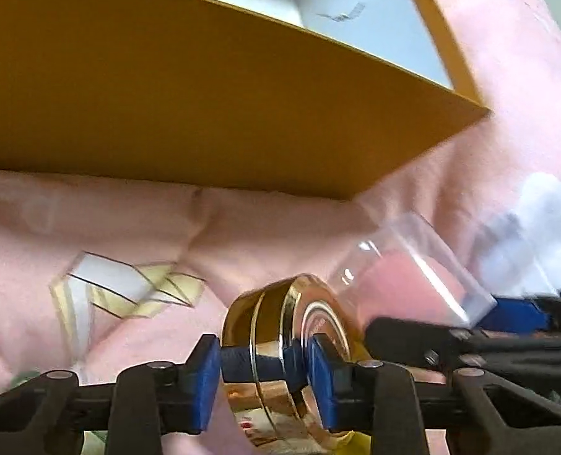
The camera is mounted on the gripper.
**Question:** How far into the scene is the point at 197,28, counting from the camera in centimeters?
**Answer:** 13.3 centimeters, roughly.

**Question:** I'm wondering how far the point at 9,90 is from the point at 217,208. [centimeters]
**Answer:** approx 12.7 centimeters

**Question:** The point at 472,192 is how far from the point at 467,5 in centimeters?
**Answer:** About 18.3 centimeters.

**Question:** Estimate the camera's range to the point at 264,433. [centimeters]
**Answer:** About 13.4 centimeters.

**Question:** Is it more than 7 centimeters from the camera to the point at 9,90? (yes/no)
**Answer:** yes

**Question:** Guess how far the point at 296,44 is from the lens. [centimeters]
**Answer:** Approximately 15.0 centimeters.

**Question:** I'd like the distance from the camera to the point at 472,192. [centimeters]
**Answer:** 25.9 centimeters, roughly.

